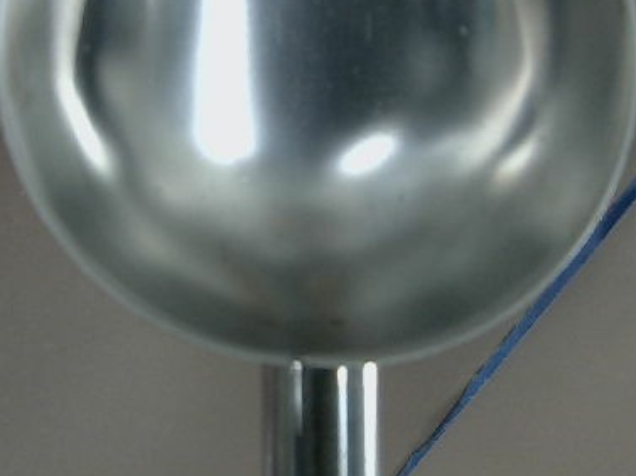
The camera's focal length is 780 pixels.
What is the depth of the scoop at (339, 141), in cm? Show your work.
Real size ~ 12.3 cm
Edge pixels: (9, 141), (626, 141)
Size in the image = 626 - 9 = 617 px
Distance = focal length * real size / size in the image = 780 * 12.3 / 617 = 15.5 cm
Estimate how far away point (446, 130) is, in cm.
14.4
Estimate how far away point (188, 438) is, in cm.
44.6
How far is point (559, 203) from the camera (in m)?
0.15
